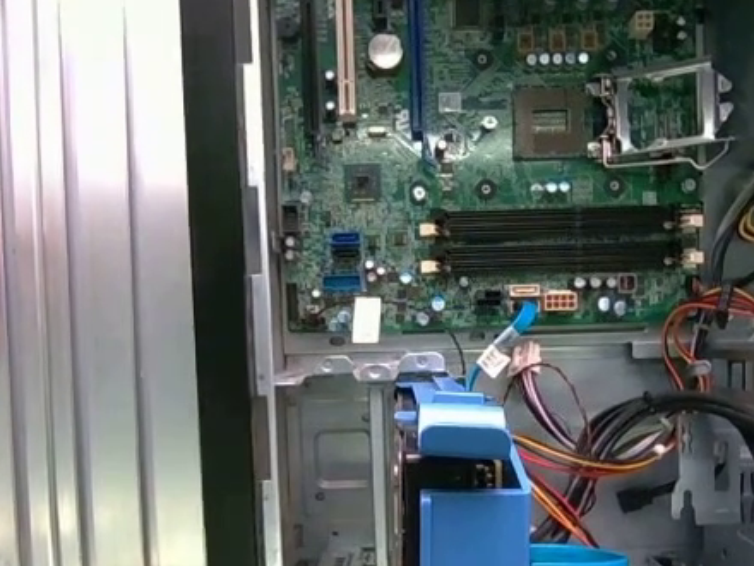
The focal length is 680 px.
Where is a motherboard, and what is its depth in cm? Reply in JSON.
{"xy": [482, 131], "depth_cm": 39.5}
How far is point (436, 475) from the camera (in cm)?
12.3
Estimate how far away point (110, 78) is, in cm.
41.2
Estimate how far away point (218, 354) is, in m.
0.244
